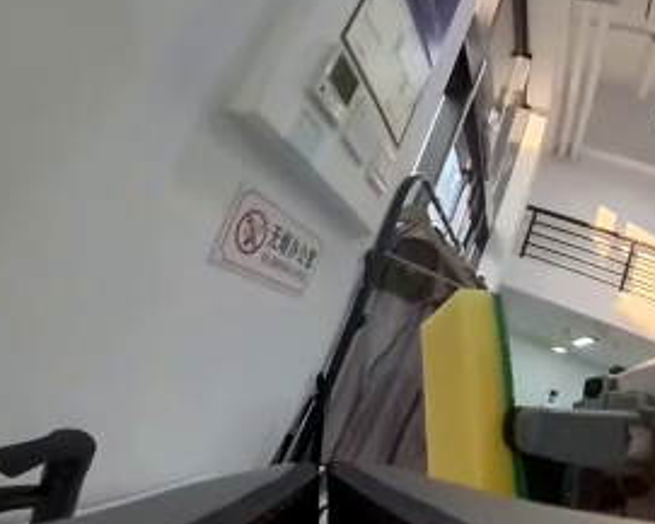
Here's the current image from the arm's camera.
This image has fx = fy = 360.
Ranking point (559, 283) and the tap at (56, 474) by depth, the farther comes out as point (559, 283).
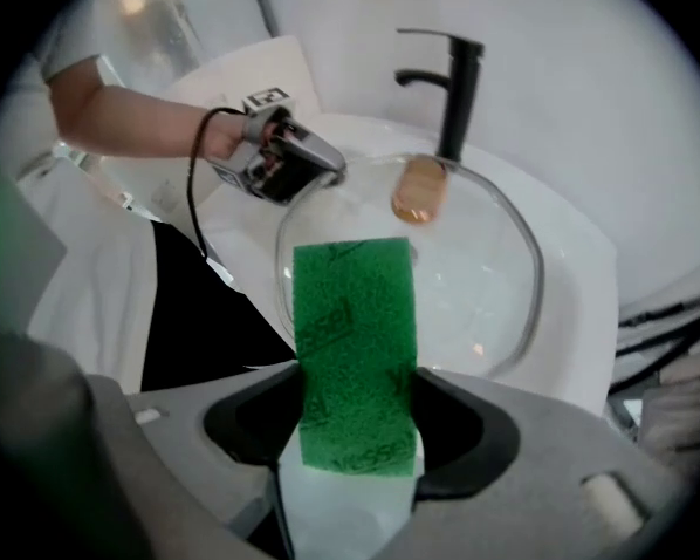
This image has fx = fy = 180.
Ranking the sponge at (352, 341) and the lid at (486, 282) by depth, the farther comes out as the lid.
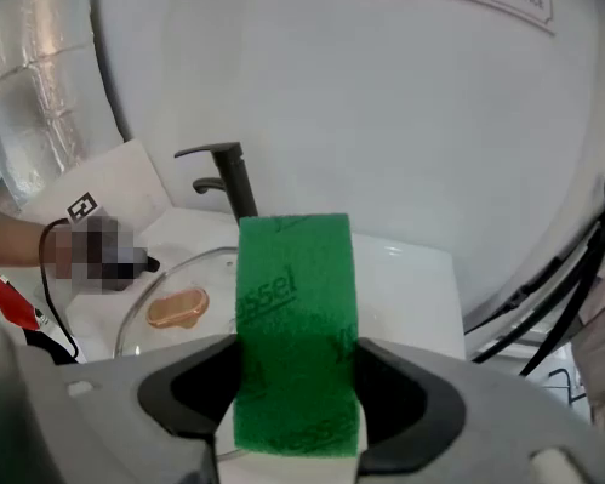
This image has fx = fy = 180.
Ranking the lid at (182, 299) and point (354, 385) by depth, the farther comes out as the lid at (182, 299).
